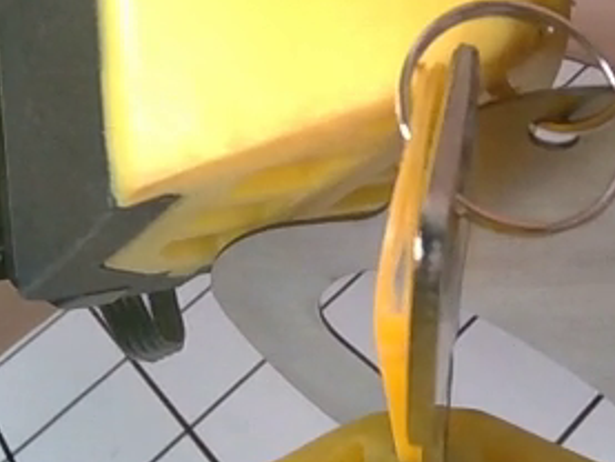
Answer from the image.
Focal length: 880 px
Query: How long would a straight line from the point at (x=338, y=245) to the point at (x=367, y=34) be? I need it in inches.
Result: 2.1 in
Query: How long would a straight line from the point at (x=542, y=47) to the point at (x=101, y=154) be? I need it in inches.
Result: 1.5 in
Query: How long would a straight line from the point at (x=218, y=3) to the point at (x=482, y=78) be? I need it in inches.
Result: 0.9 in
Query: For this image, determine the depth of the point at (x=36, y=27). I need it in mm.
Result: 87 mm
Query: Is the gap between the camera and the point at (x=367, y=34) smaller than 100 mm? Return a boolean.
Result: True
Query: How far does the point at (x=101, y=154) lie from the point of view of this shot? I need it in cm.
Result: 7.8 cm
